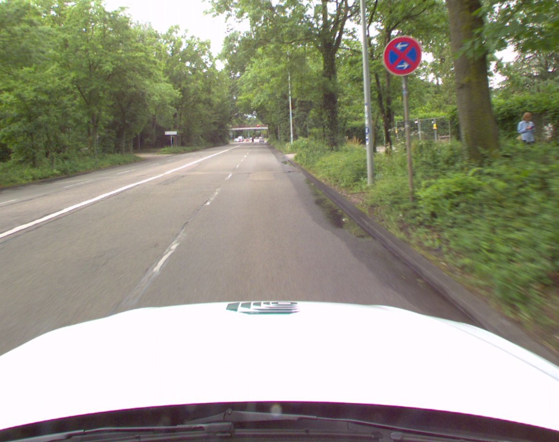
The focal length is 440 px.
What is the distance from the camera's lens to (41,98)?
65.3 feet

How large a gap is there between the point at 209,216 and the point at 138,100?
28.9m

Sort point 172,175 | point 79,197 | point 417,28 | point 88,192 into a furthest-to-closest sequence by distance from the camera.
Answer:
point 172,175, point 417,28, point 88,192, point 79,197

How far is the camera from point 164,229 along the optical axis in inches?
284

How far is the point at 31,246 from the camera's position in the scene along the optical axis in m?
6.12

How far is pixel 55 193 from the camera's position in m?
13.1

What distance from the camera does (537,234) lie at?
4082 millimetres

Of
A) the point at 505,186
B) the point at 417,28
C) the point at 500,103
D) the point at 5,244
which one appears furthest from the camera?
the point at 500,103

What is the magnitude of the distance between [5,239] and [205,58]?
57198 mm

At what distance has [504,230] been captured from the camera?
180 inches

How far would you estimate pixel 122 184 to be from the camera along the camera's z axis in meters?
14.1

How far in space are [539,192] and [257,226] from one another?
4016 millimetres

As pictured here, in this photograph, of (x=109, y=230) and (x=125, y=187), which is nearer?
(x=109, y=230)

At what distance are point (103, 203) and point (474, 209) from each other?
7.93 m

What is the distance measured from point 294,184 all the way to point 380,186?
536 cm

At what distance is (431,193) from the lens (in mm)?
6056

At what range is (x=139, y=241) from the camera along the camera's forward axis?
6.40m

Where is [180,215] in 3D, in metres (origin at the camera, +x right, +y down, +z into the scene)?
(-1.94, -0.13, 8.46)

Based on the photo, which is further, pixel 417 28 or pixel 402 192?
pixel 417 28

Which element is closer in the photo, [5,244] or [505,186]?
[505,186]

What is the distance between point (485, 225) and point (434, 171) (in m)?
2.81

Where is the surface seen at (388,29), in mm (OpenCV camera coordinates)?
(3238, -5622, 12390)

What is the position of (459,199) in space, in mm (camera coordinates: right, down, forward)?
(2188, -290, 5548)
